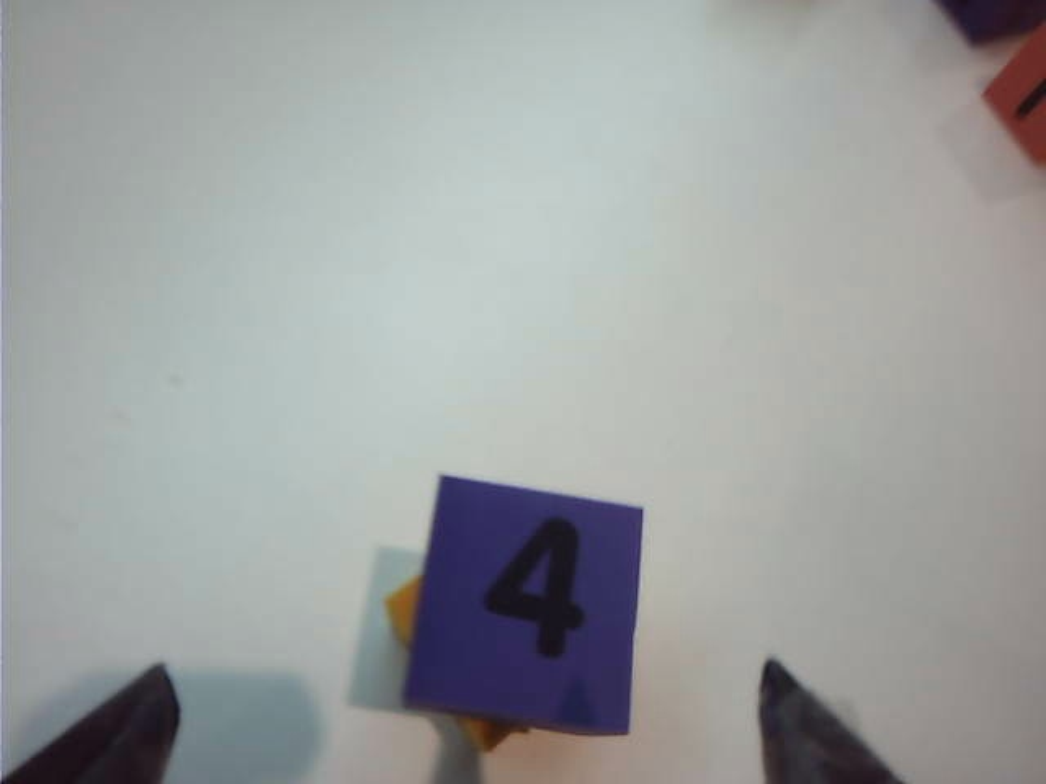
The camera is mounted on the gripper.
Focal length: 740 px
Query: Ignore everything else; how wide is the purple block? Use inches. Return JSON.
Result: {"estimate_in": 1.9}
